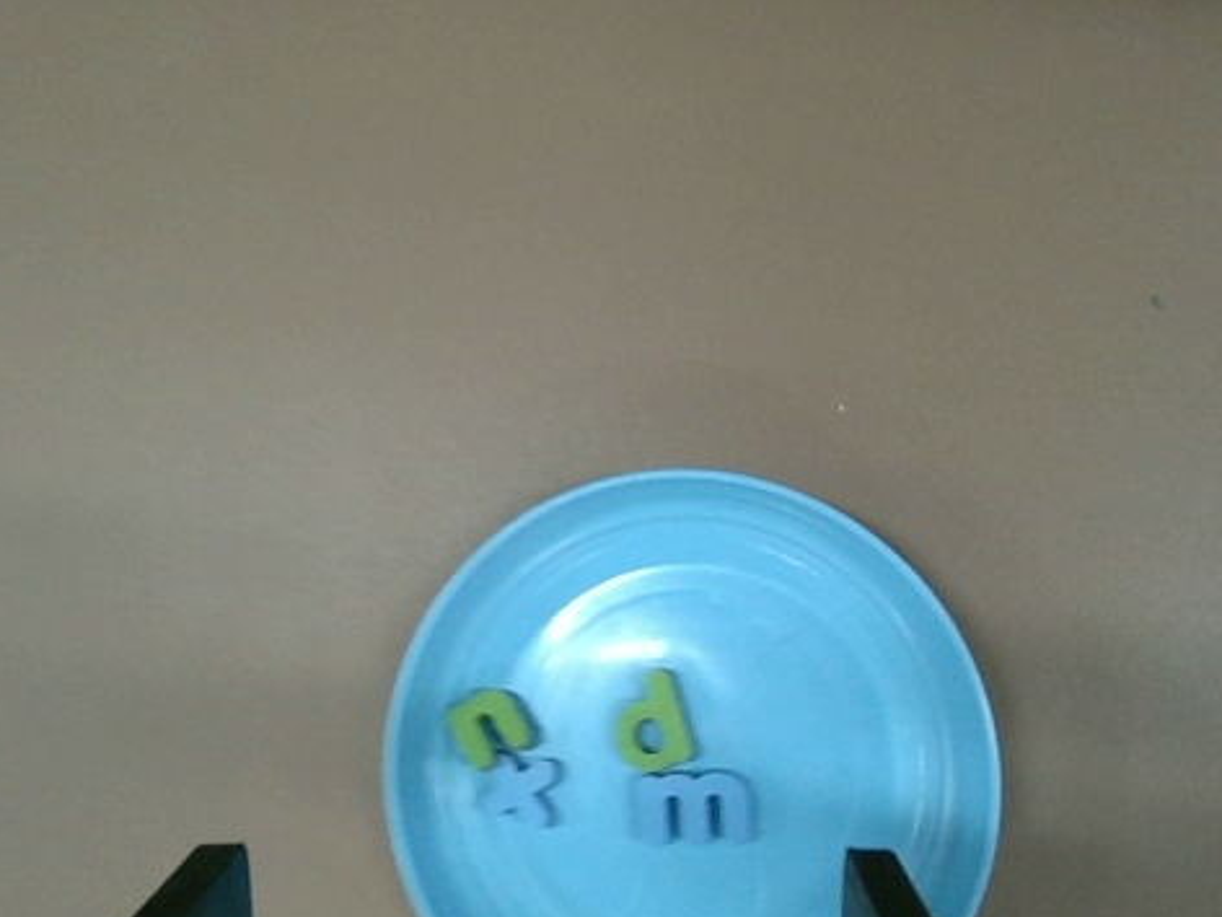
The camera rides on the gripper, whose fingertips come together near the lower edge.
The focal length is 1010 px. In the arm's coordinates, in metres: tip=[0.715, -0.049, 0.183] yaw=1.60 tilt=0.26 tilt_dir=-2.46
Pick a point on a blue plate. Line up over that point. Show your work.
Blue plate: at (633, 894)
Where the gripper would land: (664, 768)
Gap right in the picture ≈ -0.012 m
Gap up in the picture ≈ -0.043 m
Picture right, in the arm's axes = (cos(yaw), sin(yaw)) = (cos(1.60), sin(1.60)) = (-0.029, 1.000)
Picture up, in the arm's axes = (-sin(yaw), cos(yaw)) = (-1.000, -0.029)
Move = gap right * picture right + gap up * picture up = -0.012 * (-0.029, 1.000) + (-0.043) * (-1.000, -0.029) = (0.043, -0.011) m
Goal = tip + move = (0.715, -0.049) + (0.043, -0.011) = (0.758, -0.060) m
Length of the move = sqrt(0.043^2 + (-0.011)^2) = 0.044 m
Lined up before the move (within 0.02 m)? 0.044 >= 0.02, so no
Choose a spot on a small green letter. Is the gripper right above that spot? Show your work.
Small green letter: at (656, 752)
Where the gripper would land: (664, 768)
Gap right in the picture ≈ -0.003 m
Gap up in the picture ≈ 0.005 m
Picture right, in the arm's axes = (cos(yaw), sin(yaw)) = (cos(1.60), sin(1.60)) = (-0.029, 1.000)
Picture up, in the arm's axes = (-sin(yaw), cos(yaw)) = (-1.000, -0.029)
Move = gap right * picture right + gap up * picture up = -0.003 * (-0.029, 1.000) + 0.005 * (-1.000, -0.029) = (-0.005, -0.003) m
Goal = tip + move = (0.715, -0.049) + (-0.005, -0.003) = (0.710, -0.052) m
Length of the move = sqrt((-0.005)^2 + (-0.003)^2) = 0.006 m
Lined up (within 0.02 m)? 0.006 < 0.02, so yes
